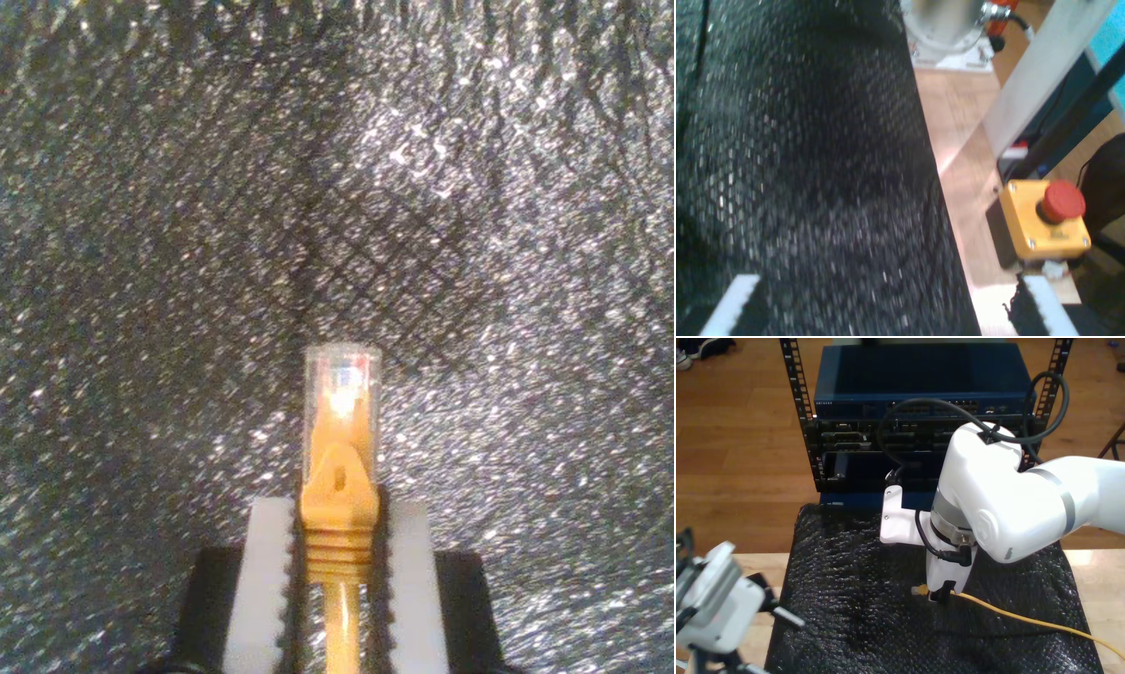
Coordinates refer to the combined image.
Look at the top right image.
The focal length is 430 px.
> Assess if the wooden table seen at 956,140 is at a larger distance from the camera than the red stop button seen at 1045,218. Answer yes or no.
yes
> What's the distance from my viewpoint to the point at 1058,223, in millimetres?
395
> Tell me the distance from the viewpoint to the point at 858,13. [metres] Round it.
0.50
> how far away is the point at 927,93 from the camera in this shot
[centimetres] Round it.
56
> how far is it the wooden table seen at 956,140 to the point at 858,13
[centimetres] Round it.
19
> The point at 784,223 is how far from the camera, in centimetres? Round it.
32
